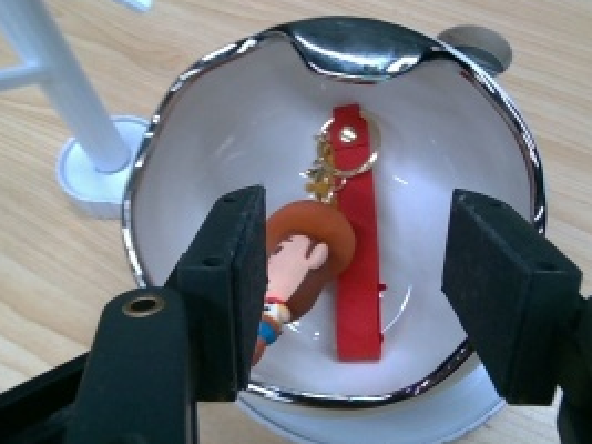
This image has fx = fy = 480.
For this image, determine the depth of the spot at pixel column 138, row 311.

approximately 7.1cm

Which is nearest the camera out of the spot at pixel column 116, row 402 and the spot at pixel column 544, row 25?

the spot at pixel column 116, row 402

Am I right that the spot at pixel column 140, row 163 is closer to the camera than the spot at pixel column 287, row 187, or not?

yep

